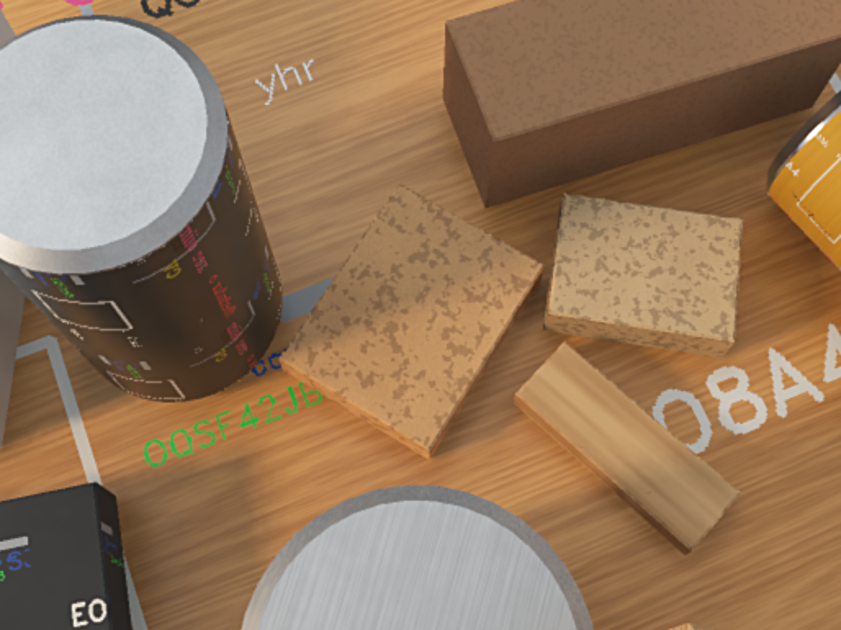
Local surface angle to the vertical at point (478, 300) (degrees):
90°
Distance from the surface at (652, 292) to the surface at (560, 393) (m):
0.04 m
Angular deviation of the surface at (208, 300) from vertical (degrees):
0°
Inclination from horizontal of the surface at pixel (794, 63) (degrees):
90°
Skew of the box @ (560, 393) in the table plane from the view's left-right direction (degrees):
43°
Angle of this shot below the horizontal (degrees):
71°
